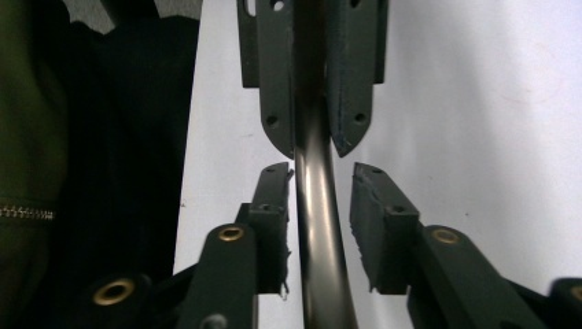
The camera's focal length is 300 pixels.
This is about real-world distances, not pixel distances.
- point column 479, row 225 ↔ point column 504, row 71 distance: 0.084 m
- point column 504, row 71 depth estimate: 0.154 m
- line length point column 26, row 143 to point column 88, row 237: 0.065 m
